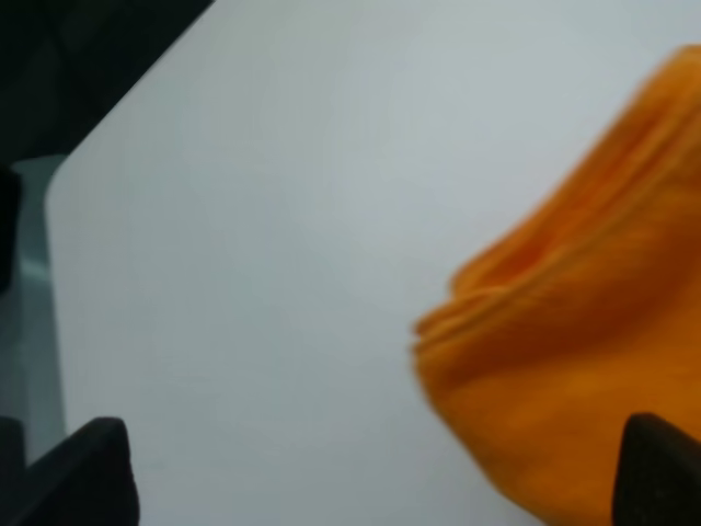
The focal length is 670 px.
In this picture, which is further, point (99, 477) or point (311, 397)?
point (311, 397)

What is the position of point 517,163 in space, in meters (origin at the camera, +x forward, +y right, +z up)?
(0.294, 0.072, 0.044)

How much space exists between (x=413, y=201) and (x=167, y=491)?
0.217 meters

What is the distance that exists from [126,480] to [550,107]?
0.239 metres

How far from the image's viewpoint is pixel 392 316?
0.315 meters

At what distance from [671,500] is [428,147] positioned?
0.246m

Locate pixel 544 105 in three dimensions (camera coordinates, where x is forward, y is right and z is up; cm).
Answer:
(29.3, 8.4, 6.9)

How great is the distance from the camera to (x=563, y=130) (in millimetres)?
284

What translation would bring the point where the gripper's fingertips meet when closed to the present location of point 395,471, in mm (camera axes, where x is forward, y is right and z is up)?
(174, 17, -61)

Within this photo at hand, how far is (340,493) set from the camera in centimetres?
31.0

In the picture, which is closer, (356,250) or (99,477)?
(99,477)

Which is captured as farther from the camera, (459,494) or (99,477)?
(459,494)

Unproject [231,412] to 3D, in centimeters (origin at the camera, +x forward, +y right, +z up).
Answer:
(36.6, -6.6, -8.1)

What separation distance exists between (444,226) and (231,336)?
14.5cm

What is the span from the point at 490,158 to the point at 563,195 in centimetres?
4.4

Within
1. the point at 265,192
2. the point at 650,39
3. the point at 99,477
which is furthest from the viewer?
the point at 265,192

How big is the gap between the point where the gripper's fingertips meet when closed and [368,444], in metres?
0.194

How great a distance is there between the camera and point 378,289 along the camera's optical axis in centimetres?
32.4

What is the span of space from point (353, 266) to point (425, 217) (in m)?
0.046

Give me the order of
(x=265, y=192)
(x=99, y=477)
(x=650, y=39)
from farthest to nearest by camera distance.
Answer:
(x=265, y=192)
(x=650, y=39)
(x=99, y=477)

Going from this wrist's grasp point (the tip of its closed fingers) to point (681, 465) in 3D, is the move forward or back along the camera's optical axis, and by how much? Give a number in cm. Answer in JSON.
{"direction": "back", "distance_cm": 2.4}

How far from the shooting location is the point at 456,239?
0.996 feet

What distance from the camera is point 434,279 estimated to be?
12.03 inches

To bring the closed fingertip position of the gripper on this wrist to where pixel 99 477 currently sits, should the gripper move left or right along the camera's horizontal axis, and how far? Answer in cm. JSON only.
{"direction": "left", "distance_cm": 4.2}

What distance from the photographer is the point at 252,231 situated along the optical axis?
391 millimetres

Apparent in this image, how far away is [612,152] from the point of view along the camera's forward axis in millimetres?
262

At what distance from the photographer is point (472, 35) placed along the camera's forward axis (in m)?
0.327
